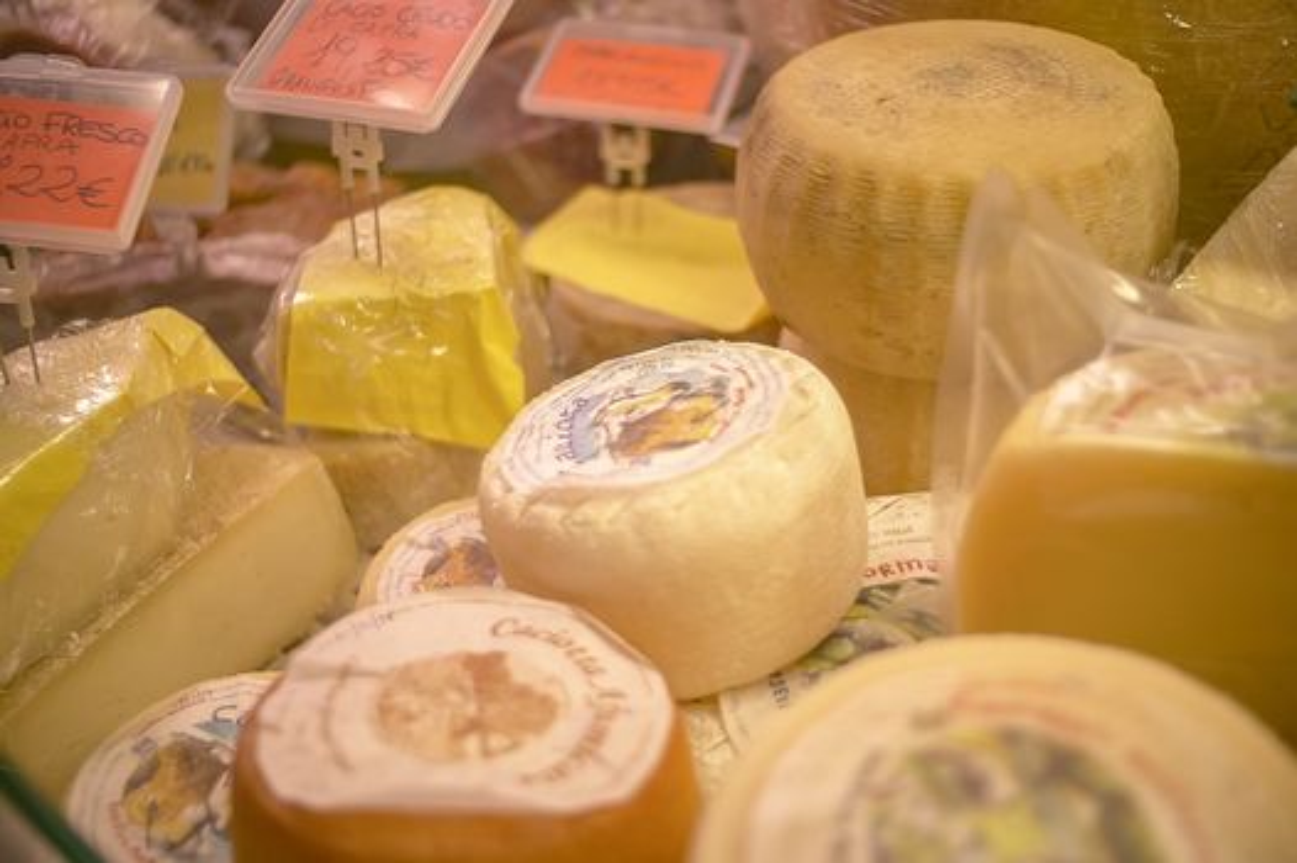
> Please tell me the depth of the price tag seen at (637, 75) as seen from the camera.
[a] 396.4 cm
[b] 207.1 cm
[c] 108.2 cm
c
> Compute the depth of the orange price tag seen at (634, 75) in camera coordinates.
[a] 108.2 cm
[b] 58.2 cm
a
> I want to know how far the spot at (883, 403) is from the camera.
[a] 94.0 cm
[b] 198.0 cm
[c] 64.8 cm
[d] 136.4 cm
a
